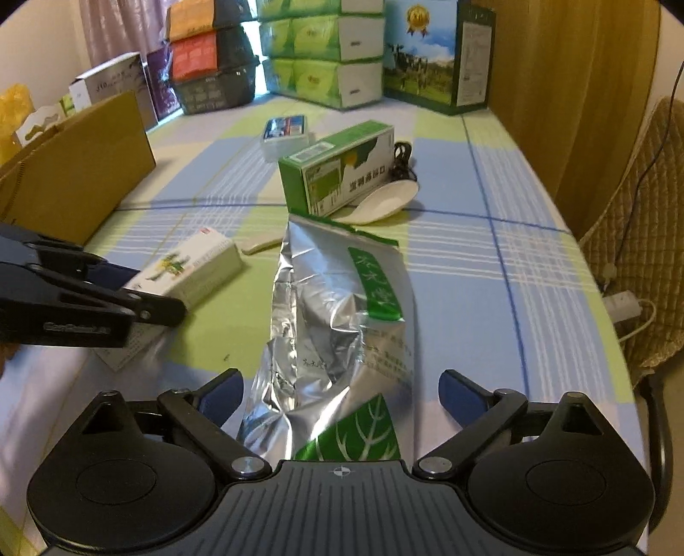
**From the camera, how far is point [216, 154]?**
38.2 centimetres

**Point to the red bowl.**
I don't see any red bowl in this image.

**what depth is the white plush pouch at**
I can't see the white plush pouch here.

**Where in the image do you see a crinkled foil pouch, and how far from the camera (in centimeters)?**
[338, 325], 12.7 centimetres

